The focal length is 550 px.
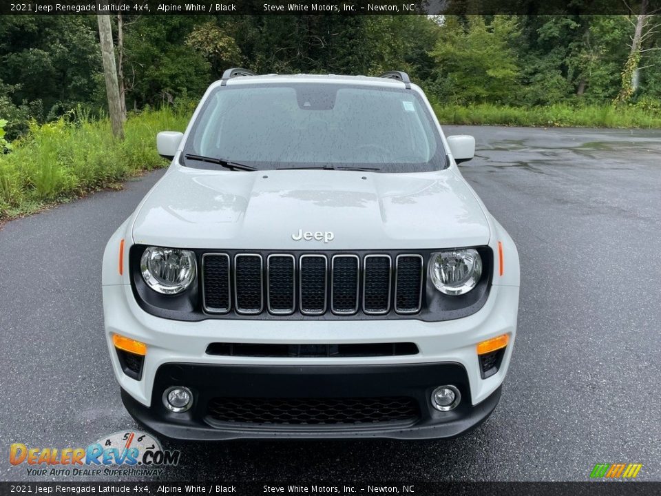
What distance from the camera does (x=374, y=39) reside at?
3116cm

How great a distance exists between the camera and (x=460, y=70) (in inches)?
1416

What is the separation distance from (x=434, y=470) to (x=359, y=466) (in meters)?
0.36

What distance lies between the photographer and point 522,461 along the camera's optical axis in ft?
8.96

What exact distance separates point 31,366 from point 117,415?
919mm

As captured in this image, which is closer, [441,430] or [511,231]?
[441,430]

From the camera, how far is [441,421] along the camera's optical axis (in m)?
2.33

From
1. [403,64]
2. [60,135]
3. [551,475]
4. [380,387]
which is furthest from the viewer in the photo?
[403,64]

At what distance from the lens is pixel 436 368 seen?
88.0 inches

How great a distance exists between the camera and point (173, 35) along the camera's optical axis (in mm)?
31594

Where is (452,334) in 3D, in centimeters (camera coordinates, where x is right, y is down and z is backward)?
(50, 35, -225)

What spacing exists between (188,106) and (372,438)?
23914mm

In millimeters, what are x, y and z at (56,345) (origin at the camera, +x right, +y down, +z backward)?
(-1909, 679, -3836)

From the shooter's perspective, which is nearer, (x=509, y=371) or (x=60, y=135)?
(x=509, y=371)

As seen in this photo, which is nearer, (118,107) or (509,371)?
(509,371)

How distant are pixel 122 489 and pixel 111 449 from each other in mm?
294

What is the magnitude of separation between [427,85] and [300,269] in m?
36.6

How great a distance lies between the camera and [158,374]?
7.39ft

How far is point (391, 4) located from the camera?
3128 cm

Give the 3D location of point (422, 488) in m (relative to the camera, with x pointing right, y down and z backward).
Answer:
(0.43, 1.12, -2.55)

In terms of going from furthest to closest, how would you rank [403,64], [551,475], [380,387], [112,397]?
1. [403,64]
2. [112,397]
3. [551,475]
4. [380,387]

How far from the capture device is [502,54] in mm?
34875

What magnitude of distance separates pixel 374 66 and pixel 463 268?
30031mm
